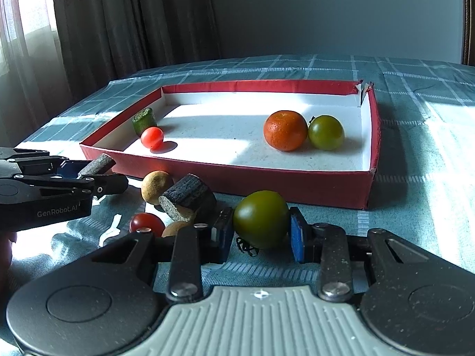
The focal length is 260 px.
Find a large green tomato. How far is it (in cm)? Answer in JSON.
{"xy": [260, 218], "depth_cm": 12.7}
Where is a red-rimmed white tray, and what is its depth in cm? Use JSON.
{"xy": [210, 123], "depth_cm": 33.5}
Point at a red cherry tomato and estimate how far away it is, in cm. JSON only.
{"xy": [151, 221], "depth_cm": 17.0}
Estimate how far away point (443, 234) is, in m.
0.142
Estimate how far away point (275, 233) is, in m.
0.128
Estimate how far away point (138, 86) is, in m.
0.580
